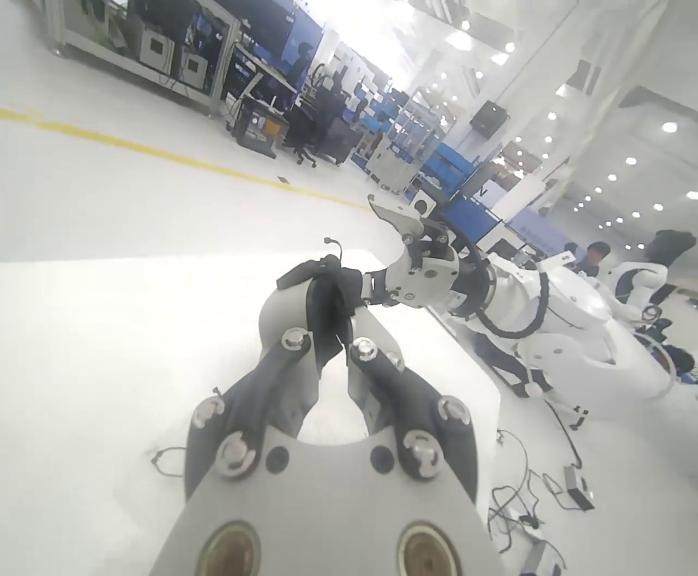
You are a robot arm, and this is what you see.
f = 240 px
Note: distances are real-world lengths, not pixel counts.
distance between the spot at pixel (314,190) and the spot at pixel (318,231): 0.9m
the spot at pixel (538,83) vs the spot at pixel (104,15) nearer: the spot at pixel (104,15)
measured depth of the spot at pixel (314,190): 2.9m
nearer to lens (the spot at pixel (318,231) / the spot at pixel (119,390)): the spot at pixel (119,390)
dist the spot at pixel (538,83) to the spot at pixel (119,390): 6.3m
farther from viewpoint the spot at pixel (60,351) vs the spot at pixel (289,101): the spot at pixel (289,101)
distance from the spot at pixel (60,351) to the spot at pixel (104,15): 3.0m
